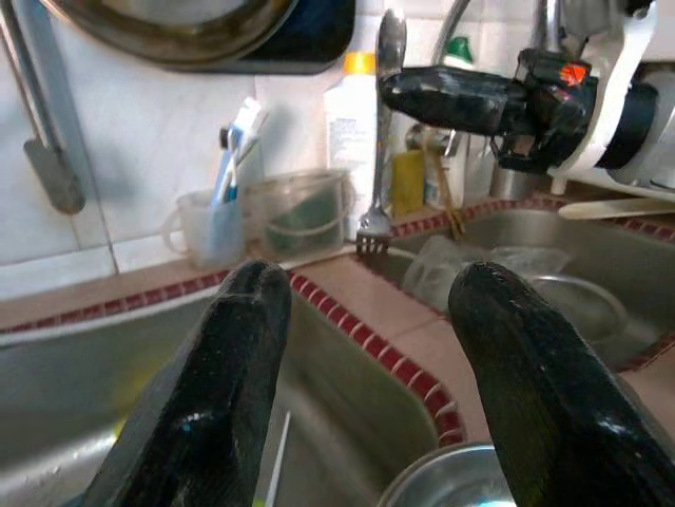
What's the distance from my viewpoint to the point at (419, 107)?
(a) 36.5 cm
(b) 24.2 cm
b
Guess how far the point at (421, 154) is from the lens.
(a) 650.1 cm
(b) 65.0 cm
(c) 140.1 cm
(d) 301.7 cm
b
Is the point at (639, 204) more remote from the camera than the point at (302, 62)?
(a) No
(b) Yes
b
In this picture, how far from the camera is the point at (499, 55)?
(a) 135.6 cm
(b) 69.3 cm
b
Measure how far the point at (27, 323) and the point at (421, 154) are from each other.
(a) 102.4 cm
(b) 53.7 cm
b
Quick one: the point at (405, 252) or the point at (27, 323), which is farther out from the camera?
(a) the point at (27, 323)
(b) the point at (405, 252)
b
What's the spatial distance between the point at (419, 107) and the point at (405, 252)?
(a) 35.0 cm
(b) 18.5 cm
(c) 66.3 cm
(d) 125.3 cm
a
